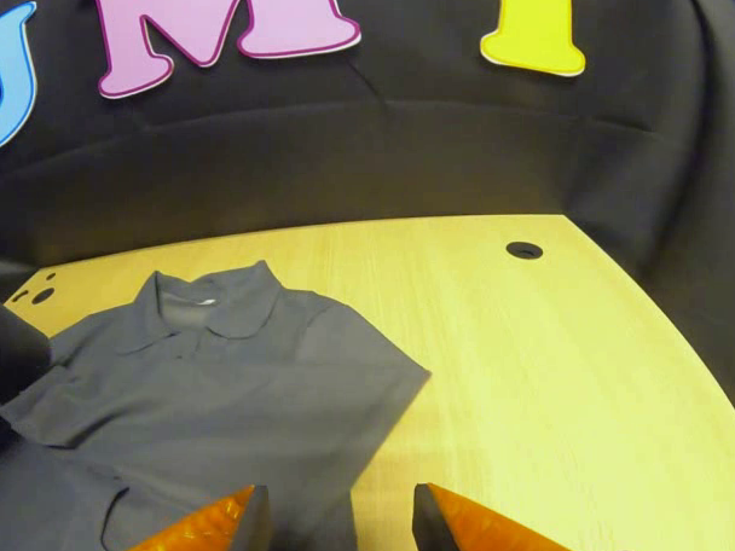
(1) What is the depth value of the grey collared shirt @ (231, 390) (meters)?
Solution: Roughly 0.324 m.
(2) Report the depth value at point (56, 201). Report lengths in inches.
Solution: Approximately 20.7 in.
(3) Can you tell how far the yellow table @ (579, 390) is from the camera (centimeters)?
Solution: 30.1 cm, roughly.
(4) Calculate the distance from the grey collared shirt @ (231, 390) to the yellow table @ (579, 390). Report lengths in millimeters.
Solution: Looks like 319 mm.
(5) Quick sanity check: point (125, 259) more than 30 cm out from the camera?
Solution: Yes
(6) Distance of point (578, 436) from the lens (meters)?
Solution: Estimated at 0.256 m.
